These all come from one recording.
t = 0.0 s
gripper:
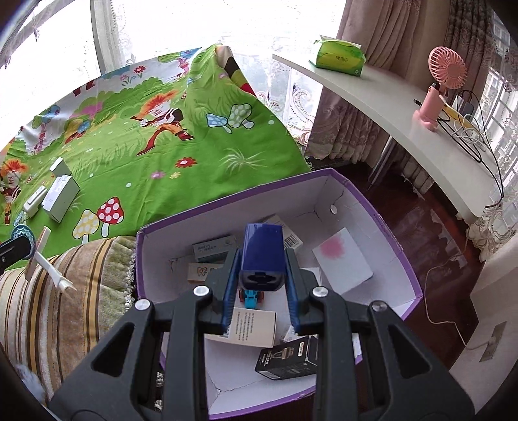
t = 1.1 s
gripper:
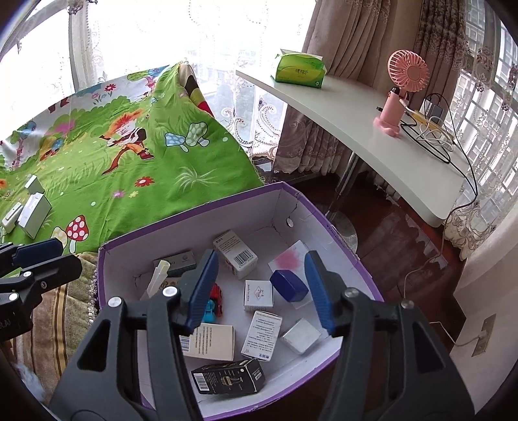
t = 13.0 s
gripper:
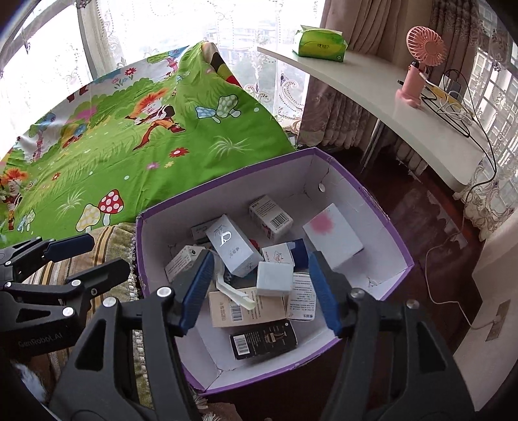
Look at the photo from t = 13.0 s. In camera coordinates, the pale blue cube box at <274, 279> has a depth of 22.8 cm.
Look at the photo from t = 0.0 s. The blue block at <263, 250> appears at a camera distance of 9.9 cm.
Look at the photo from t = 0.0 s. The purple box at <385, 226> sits 23.3 cm from the camera.
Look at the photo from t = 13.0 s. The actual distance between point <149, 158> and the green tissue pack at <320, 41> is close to 49.6 cm.
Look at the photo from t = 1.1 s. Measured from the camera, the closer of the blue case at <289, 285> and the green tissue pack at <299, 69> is the blue case.
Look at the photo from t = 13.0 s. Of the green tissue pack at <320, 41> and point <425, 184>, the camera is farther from point <425, 184>.
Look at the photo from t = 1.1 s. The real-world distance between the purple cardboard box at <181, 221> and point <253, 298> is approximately 14.6 cm.
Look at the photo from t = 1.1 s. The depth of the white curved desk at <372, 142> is 27.9 cm.
